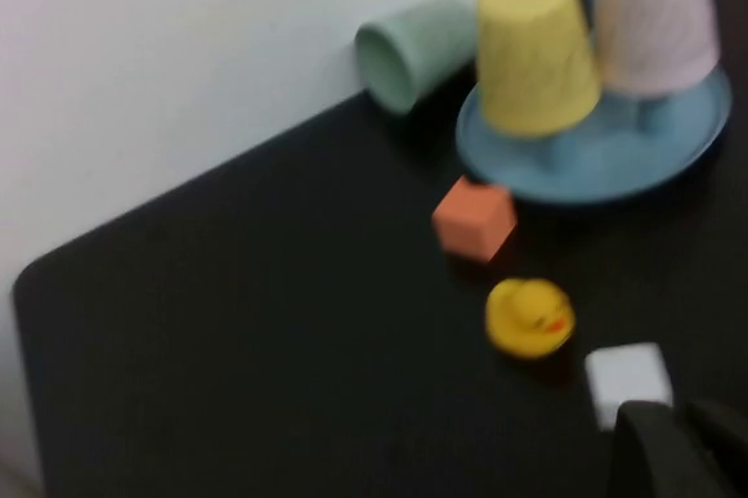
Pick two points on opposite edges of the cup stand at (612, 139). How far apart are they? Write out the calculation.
True span: about 19.6 cm
Endpoints: (457, 152), (724, 131)
Span in pixels = sqrt((724 - 457)^2 + (152 - 131)^2) = 268 px
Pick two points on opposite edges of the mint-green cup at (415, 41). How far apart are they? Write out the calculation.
True span: about 7.3 cm
Endpoints: (404, 10), (433, 90)
Span in pixels = sqrt((433 - 404)^2 + (90 - 10)^2) = 85 px
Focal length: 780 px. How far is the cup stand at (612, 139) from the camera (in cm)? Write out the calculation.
Depth = focal length * true span / span in pixels = 780 * 19.6 / 268 = 57.0 cm
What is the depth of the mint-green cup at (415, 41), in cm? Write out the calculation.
Depth = focal length * true span / span in pixels = 780 * 7.3 / 85 = 67.0 cm
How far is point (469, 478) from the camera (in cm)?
43.6
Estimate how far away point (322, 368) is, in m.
0.518
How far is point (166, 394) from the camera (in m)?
0.538
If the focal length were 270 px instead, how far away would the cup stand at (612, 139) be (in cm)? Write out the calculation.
Depth = focal length * true span / span in pixels = 270 * 19.6 / 268 = 19.7 cm
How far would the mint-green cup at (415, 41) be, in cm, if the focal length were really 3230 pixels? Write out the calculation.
Depth = focal length * true span / span in pixels = 3230 * 7.3 / 85 = 277.4 cm
